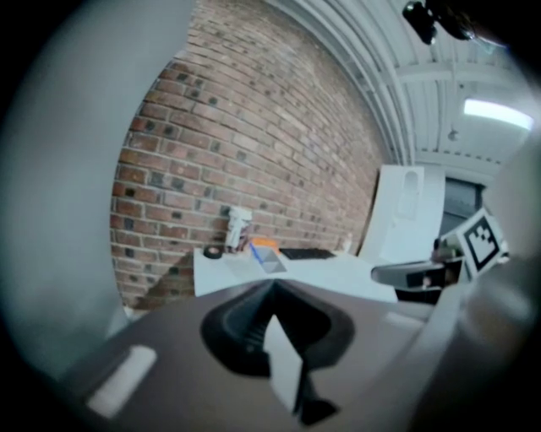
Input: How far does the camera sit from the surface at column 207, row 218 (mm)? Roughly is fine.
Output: 473
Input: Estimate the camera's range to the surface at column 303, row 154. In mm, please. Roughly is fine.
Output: 650
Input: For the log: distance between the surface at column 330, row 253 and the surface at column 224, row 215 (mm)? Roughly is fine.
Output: 751
